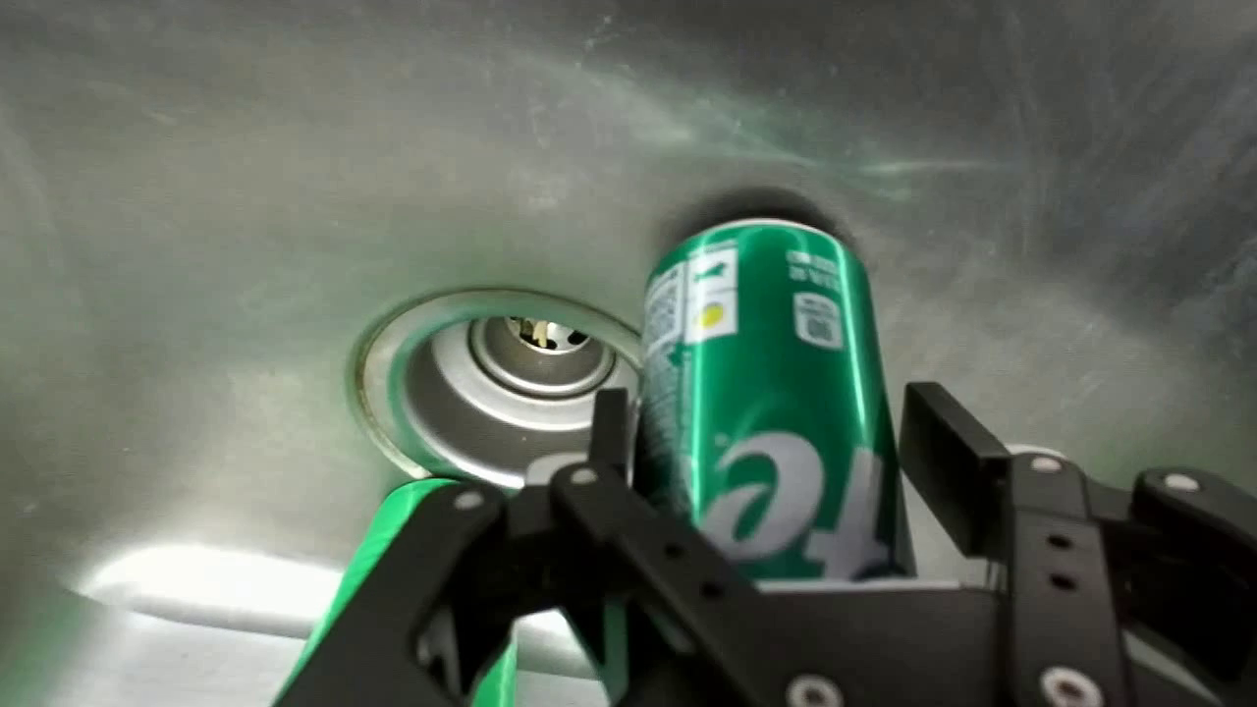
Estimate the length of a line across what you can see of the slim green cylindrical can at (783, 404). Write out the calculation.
True size ≈ 5.2 cm
Edges: (641, 427), (885, 388)
Size in pixels = √((885 - 641)² + (427 - 388)²) = 247 px
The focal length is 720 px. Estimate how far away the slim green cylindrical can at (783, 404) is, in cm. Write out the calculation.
Depth = focal length · true size / size in pixels = 720 · 5.2 / 247 = 15.2 cm
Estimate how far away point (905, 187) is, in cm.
17.5
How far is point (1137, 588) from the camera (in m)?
0.117
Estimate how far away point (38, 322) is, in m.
0.209
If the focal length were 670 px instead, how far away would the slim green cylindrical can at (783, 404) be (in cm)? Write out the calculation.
Depth = focal length · true size / size in pixels = 670 · 5.2 / 247 = 14.1 cm
